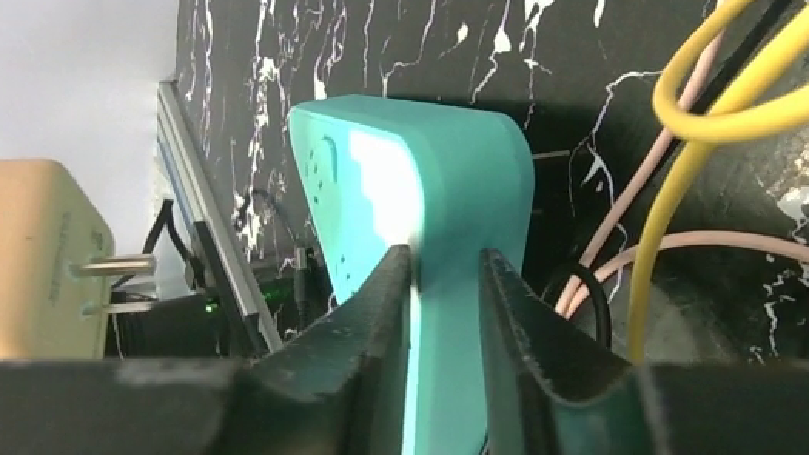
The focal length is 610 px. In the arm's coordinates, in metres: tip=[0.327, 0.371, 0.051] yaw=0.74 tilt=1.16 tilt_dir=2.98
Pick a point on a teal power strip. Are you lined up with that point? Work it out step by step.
Teal power strip: pixel (432, 178)
Going straight down, the gripper lands at: (445, 259)
Offset right in the picture ≈ 0.008 m (measured parallel to the ground, though from here the point appears left of the landing spot)
Offset up in the picture ≈ 0.021 m
Picture right, in the arm's axes = (cos(yaw), sin(yaw)) = (cos(0.74), sin(0.74)) = (0.738, 0.674)
Picture up, in the arm's axes = (-sin(yaw), cos(yaw)) = (-0.674, 0.738)
Move = offset right × picture right + offset up × picture up = 0.008 × (0.738, 0.674) + 0.021 × (-0.674, 0.738) = (-0.008, 0.021) m
Target = tip + move = (0.327, 0.371) + (-0.008, 0.021) = (0.319, 0.392) m
Length of the move = √((-0.008)² + 0.021²) = 0.022 m
Lined up (within 0.02 m)? 0.022 ≥ 0.02, so no
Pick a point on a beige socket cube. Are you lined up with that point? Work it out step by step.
Beige socket cube: pixel (26, 227)
Going straight down, the gripper lands at: (445, 259)
Offset right in the picture ≈ -0.062 m
Offset up in the picture ≈ 0.009 m
Picture right, in the arm's axes = (cos(yaw), sin(yaw)) = (cos(0.74), sin(0.74)) = (0.738, 0.674)
Picture up, in the arm's axes = (-sin(yaw), cos(yaw)) = (-0.674, 0.738)
Move = offset right × picture right + offset up × picture up = -0.062 × (0.738, 0.674) + 0.009 × (-0.674, 0.738) = (-0.052, -0.035) m
Target = tip + move = (0.327, 0.371) + (-0.052, -0.035) = (0.275, 0.336) m
Length of the move = √((-0.052)² + (-0.035)²) = 0.063 m
Lined up (within 0.02 m)? 0.063 ≥ 0.02, so no
